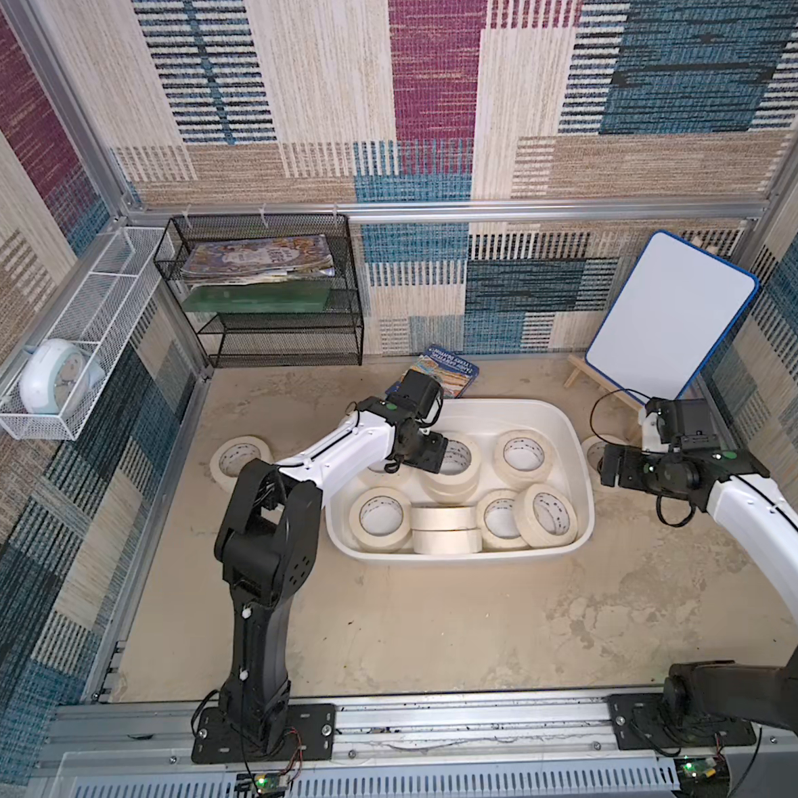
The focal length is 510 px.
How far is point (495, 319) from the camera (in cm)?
120.2
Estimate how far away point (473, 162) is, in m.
0.916
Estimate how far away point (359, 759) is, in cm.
72.8
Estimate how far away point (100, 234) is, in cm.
90.1
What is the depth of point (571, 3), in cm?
73.4
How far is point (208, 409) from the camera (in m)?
1.157
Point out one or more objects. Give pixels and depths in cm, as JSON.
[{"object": "masking tape roll eight", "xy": [424, 540], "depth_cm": 85.2}, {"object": "masking tape roll five", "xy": [380, 518], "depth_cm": 97.3}, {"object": "masking tape roll nine", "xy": [497, 528], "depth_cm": 94.3}, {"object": "masking tape roll seven", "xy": [442, 517], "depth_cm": 87.1}, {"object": "masking tape roll three", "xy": [522, 457], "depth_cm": 105.0}, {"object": "masking tape roll ten", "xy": [545, 516], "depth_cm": 95.9}]
